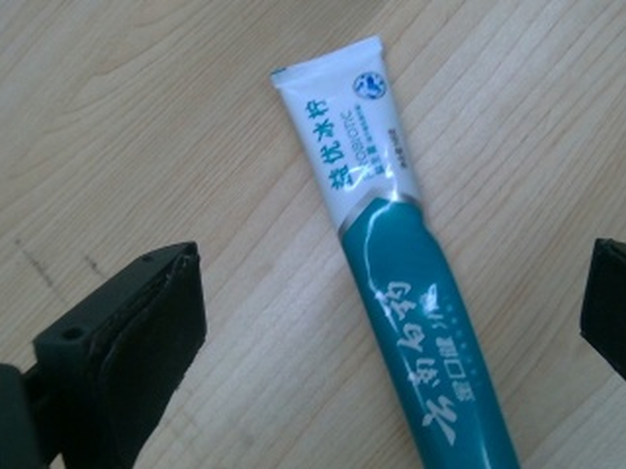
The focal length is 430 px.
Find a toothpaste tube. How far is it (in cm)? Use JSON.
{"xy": [335, 88], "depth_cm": 16.4}
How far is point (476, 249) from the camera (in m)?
0.163
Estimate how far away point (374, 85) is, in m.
0.164
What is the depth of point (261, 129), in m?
0.182
